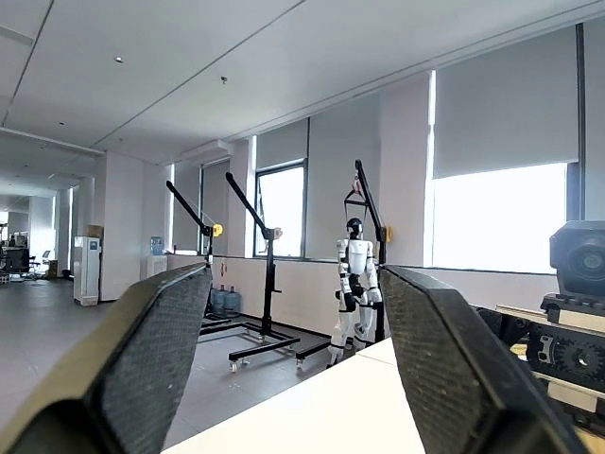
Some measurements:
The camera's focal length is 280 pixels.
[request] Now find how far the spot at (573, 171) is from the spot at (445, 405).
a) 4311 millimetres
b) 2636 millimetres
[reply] b
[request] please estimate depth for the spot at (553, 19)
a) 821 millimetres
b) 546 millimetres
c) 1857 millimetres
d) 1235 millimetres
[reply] c
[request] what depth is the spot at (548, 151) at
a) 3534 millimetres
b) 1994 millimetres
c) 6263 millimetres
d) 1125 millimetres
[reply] b
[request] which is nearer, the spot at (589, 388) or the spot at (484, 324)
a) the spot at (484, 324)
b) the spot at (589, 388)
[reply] a
